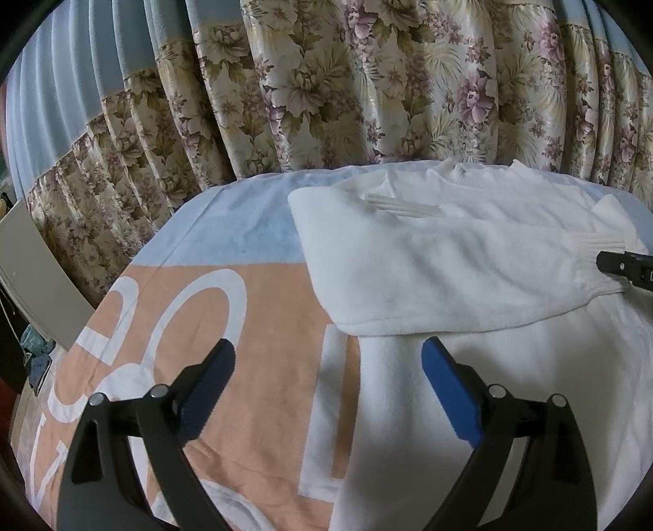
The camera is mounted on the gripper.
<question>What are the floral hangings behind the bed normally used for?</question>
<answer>Curtains are normally used to cover windows and block light or provide privacy.</answer>
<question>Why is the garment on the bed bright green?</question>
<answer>It is white, not green.</answer>
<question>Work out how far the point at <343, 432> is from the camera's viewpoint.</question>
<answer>About 0.113 m</answer>
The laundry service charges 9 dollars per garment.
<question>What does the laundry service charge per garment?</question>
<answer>9 dollars</answer>
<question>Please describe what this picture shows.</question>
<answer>A white garment lies partly folded on a bed with a blue and orange cover, in front of floral curtains, with dark gripper fingers in the foreground.</answer>
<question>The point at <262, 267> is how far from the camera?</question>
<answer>About 0.230 m</answer>
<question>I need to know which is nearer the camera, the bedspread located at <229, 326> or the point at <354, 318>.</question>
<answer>The point at <354, 318></answer>
